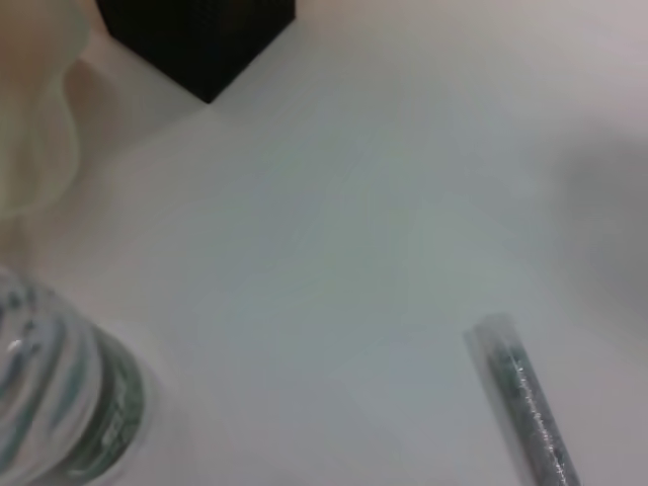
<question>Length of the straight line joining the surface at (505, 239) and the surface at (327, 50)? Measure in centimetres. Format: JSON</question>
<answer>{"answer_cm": 13.6}</answer>
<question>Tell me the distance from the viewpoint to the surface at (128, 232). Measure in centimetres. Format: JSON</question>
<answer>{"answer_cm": 28.8}</answer>
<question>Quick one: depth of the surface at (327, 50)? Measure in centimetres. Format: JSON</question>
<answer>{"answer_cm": 32.9}</answer>
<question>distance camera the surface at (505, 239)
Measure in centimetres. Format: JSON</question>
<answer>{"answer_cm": 29.1}</answer>
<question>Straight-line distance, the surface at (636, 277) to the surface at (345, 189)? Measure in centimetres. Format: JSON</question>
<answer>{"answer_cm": 13.9}</answer>
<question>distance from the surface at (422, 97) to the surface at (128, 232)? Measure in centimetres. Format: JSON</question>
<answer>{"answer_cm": 16.1}</answer>
